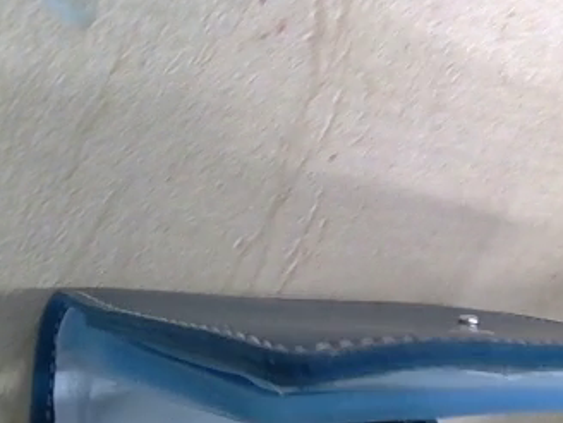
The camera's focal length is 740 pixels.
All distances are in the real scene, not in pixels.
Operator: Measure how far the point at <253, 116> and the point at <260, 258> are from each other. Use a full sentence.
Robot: The segment joining the point at <253, 116> and the point at <260, 258> has a length of 3.1 centimetres.
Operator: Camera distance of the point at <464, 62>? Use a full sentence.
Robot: Measured from the camera, the point at <464, 62> is 16.6 centimetres away.
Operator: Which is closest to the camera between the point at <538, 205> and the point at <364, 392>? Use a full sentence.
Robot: Measured from the camera, the closer of the point at <538, 205> and the point at <364, 392> is the point at <364, 392>.
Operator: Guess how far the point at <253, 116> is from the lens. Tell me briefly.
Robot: The point at <253, 116> sits 14.6 centimetres from the camera.
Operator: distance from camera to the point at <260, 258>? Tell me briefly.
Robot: The point at <260, 258> is at a depth of 15.9 centimetres.
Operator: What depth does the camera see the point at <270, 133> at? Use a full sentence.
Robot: Along the camera's viewing axis, the point at <270, 133> is 14.9 centimetres out.
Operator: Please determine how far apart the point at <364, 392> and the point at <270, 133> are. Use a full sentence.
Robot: The straight-line distance between the point at <364, 392> and the point at <270, 133> is 6.5 centimetres.
